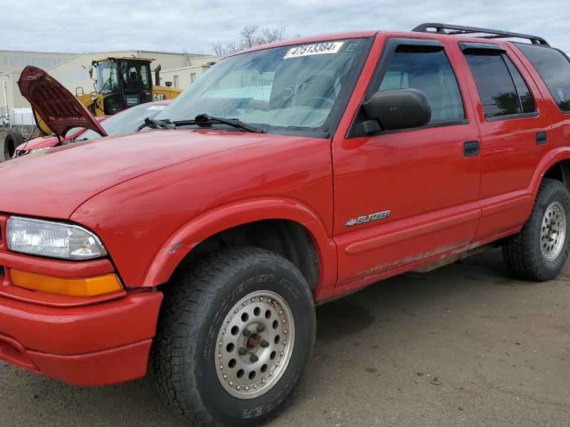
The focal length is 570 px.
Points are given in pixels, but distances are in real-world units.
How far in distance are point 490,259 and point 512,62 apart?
6.35 feet

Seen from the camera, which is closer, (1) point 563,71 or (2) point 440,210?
(2) point 440,210

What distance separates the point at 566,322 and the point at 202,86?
287cm

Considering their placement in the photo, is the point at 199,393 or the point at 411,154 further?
the point at 411,154

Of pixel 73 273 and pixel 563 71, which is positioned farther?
pixel 563 71

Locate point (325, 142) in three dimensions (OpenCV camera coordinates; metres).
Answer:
(0.20, -0.34, 2.79)

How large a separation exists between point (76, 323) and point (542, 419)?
2.09 meters

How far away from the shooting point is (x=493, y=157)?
3.76 m

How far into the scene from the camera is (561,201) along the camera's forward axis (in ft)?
15.0

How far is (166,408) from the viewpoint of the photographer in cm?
279

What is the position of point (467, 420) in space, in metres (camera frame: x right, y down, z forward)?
(0.84, 0.95, 2.63)

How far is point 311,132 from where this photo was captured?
2.86 meters

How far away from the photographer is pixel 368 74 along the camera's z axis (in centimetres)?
306

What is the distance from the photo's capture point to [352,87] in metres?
2.99

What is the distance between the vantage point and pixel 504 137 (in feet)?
12.7

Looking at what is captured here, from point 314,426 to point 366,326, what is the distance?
4.22 feet

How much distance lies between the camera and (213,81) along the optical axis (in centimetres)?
377

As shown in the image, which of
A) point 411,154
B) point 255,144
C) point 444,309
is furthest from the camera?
point 444,309

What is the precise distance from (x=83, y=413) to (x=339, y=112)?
1951 mm

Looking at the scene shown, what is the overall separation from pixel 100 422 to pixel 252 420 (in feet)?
2.46

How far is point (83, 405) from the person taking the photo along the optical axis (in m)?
2.84

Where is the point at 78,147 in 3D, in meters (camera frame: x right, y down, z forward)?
(-1.06, -0.34, 2.92)

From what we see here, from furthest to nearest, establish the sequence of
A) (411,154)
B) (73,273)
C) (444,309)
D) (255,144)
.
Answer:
(444,309)
(411,154)
(255,144)
(73,273)
